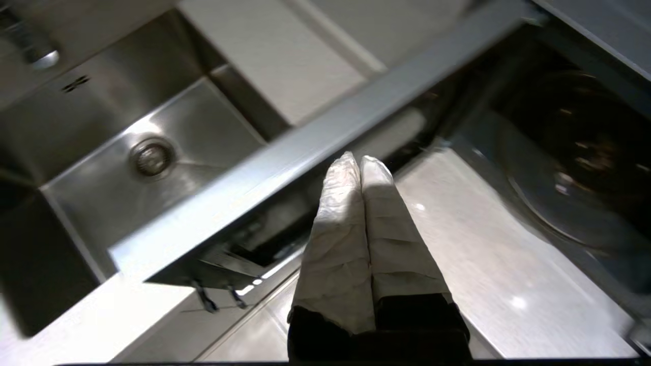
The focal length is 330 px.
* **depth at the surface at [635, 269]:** 451 mm
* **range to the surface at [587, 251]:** 474 mm
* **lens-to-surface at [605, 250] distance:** 469 mm
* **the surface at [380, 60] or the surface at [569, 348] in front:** the surface at [569, 348]
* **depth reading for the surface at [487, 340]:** 460 mm
